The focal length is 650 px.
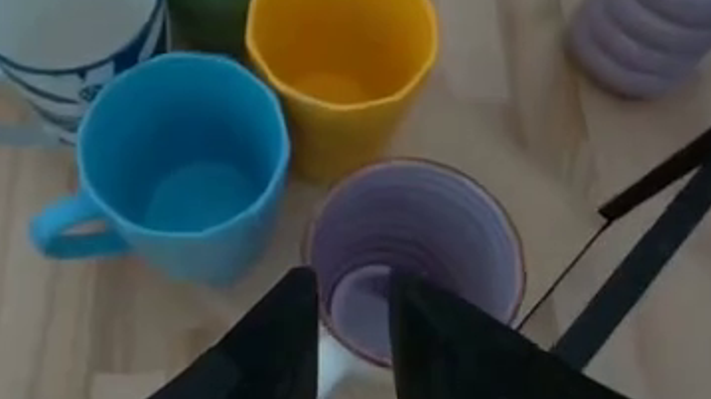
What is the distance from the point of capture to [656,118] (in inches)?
17.96

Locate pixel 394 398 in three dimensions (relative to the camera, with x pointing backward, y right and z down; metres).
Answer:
(-0.314, 0.018, 0.096)

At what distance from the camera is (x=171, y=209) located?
33.7 cm

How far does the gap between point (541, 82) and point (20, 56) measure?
334 mm

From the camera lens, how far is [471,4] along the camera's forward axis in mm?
479

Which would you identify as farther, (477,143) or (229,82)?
(477,143)

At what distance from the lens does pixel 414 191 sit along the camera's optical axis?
273 mm

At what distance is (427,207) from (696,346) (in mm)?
221

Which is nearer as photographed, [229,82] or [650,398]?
[229,82]

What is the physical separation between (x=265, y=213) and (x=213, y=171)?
8.9 centimetres

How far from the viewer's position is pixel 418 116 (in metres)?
0.382

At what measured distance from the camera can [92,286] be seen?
369 mm

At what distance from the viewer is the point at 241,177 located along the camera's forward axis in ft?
1.134

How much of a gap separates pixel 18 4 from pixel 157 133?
3.29 inches

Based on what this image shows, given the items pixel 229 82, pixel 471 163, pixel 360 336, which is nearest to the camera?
pixel 229 82

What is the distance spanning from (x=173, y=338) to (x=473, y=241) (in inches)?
7.46

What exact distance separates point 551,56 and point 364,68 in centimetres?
17.9

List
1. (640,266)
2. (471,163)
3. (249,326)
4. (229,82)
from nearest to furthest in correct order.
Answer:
1. (249,326)
2. (640,266)
3. (229,82)
4. (471,163)

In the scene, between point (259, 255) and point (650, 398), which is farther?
point (650, 398)

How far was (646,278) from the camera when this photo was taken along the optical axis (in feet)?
0.738

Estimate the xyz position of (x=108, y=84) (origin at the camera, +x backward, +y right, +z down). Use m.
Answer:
(-0.270, -0.107, -0.050)

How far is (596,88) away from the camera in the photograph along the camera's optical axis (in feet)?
1.511

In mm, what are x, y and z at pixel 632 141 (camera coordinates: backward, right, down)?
(-446, 185, -39)
